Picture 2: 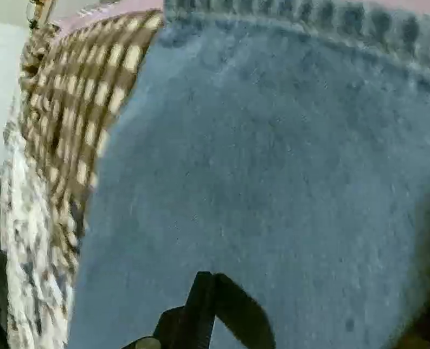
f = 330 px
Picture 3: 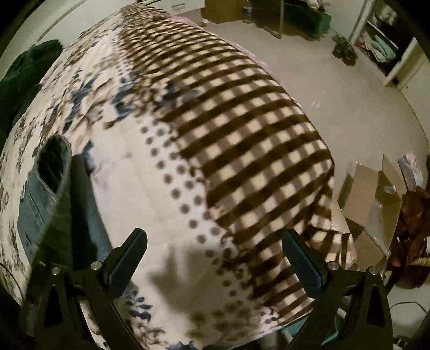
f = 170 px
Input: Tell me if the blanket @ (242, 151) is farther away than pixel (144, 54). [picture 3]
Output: no
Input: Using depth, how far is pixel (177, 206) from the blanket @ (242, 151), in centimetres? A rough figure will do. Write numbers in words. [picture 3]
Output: eleven centimetres
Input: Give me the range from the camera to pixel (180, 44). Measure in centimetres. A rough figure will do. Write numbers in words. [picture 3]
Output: twenty-five centimetres
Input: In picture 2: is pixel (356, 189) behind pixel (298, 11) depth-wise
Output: no
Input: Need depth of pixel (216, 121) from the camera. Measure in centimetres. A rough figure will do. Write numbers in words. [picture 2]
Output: fourteen centimetres
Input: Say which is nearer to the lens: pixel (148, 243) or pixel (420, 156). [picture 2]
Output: pixel (420, 156)
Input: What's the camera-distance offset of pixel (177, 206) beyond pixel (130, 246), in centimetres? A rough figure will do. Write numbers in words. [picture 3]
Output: twelve centimetres
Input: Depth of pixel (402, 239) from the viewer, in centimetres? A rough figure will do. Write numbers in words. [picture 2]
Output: eight centimetres
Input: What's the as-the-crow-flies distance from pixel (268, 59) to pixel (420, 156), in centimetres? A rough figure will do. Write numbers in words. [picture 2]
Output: eight centimetres
